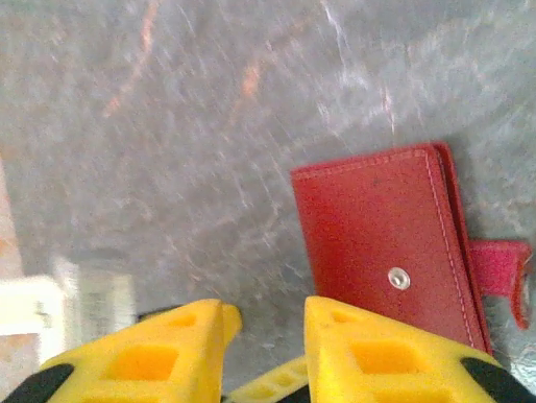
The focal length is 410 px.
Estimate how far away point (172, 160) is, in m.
0.297
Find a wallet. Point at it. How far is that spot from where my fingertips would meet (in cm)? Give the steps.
Where the fingertips would meet: at (262, 315), depth ≈ 9.3 cm
Wallet: at (392, 253), depth ≈ 16.9 cm
Forward = object depth − fingertip depth = 16.9 − 9.3 = 7.6 cm
Right of the fingertips ≈ 5.4 cm
Down from the fingertips ≈ 0.3 cm
Distance = √(forward² + right² + down²) = √(7.6² + 5.4² + 0.3²) = 9.3 cm
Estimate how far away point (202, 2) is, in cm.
25.3
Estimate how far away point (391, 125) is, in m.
0.179
